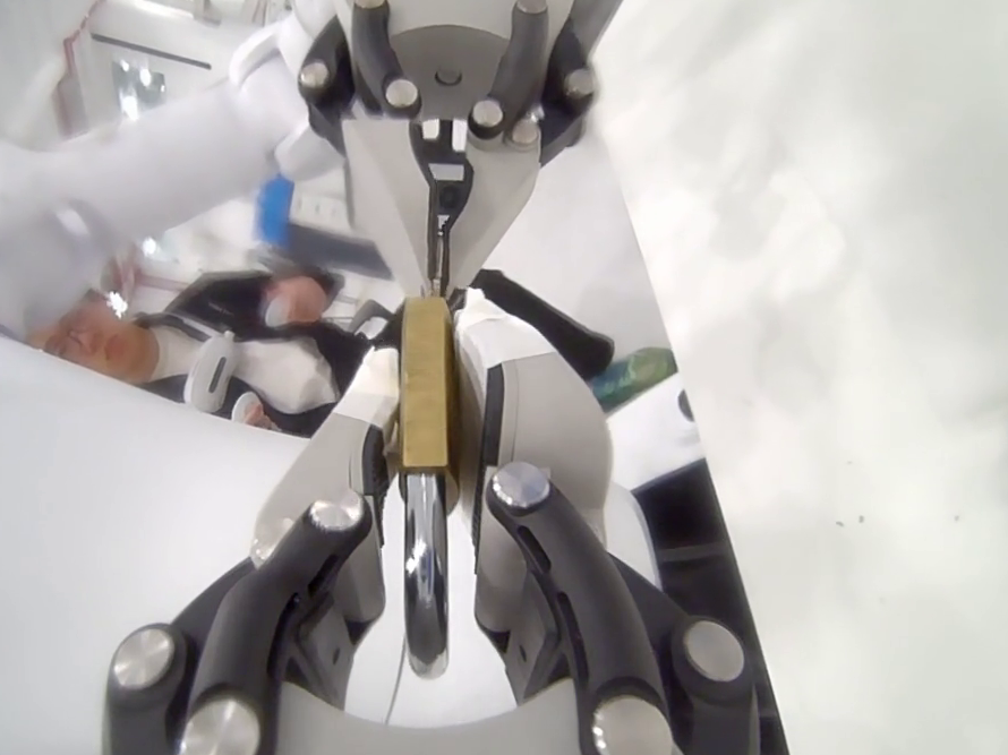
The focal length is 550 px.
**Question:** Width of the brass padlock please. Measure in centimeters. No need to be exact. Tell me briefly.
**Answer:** Approximately 1 cm.

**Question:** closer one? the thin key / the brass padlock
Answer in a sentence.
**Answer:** The closer one is the brass padlock.

